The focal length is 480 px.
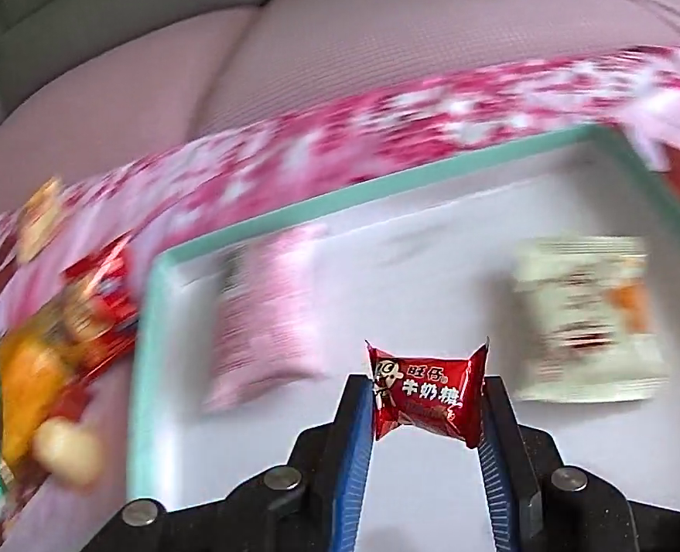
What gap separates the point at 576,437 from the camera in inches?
6.80

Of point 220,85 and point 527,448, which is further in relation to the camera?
point 220,85

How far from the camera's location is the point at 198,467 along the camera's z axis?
0.220 meters

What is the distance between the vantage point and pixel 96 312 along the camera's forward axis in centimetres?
26.9

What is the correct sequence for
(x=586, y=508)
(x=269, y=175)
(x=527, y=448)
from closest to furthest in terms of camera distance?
(x=586, y=508) → (x=527, y=448) → (x=269, y=175)

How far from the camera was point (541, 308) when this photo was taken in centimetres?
19.6

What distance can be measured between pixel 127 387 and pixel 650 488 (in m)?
0.284

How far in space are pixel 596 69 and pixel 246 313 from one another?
0.337 m

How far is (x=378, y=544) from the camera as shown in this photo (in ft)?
0.568

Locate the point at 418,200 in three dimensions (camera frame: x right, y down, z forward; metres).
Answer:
(0.047, -0.045, 0.280)

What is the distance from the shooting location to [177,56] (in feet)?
2.270

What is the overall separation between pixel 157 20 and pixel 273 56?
21.38 inches

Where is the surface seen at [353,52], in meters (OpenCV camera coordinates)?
(0.007, -0.232, 0.457)

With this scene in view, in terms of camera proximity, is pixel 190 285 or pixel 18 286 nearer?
pixel 190 285

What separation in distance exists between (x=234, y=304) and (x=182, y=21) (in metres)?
0.869

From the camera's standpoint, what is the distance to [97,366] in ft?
0.925

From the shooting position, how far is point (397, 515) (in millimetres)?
178

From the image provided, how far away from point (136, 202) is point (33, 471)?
24.1 cm

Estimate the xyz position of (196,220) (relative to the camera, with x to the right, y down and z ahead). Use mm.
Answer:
(-110, -41, 348)

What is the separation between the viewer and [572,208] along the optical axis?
249mm

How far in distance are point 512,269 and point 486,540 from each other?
137 millimetres

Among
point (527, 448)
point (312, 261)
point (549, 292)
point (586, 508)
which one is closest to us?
point (586, 508)

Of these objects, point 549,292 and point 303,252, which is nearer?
point 549,292
